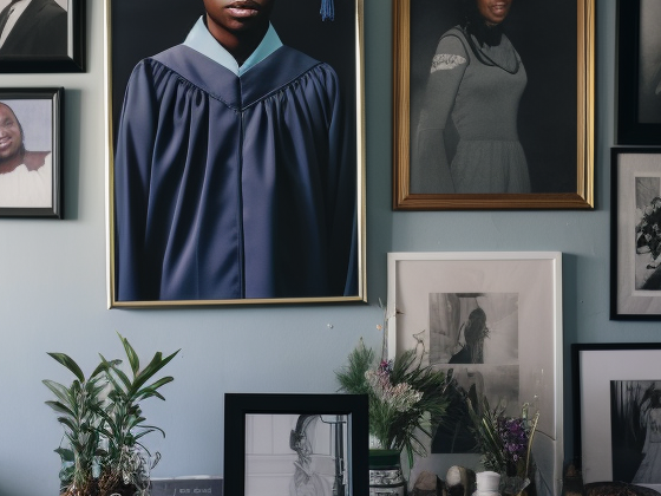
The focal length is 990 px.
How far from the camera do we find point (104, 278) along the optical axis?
2.45 m

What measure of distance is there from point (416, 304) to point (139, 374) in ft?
2.30

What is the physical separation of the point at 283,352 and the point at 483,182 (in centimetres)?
65

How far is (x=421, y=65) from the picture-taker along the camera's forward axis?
2463 mm

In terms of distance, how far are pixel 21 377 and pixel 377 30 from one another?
1245 mm

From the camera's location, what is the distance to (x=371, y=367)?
244 centimetres

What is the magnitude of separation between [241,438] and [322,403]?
0.61 feet

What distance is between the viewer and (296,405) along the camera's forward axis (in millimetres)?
2120

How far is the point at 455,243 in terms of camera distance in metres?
2.51

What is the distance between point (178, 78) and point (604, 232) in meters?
1.13

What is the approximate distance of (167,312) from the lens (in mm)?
2454

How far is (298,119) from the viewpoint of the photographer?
8.02 ft

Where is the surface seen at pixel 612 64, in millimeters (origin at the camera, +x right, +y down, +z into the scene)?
(701, -463, 2521)

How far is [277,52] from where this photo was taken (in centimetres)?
244

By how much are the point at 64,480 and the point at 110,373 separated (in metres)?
0.29

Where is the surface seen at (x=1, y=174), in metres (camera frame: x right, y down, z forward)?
(-0.82, -0.18, 2.40)

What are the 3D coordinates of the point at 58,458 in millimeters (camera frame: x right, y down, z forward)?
(-683, 526, 2458)

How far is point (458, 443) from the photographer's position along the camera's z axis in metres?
2.50
